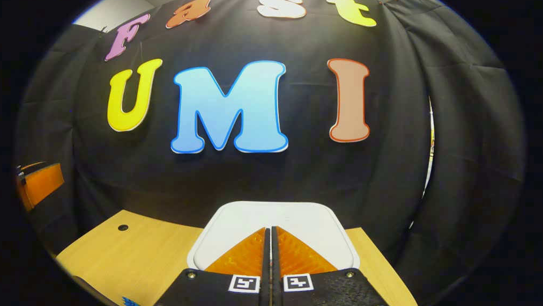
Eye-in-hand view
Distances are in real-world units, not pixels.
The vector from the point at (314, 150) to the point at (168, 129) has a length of 46 centimetres.
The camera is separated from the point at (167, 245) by 43 centimetres.
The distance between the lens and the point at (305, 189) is 51 centimetres.
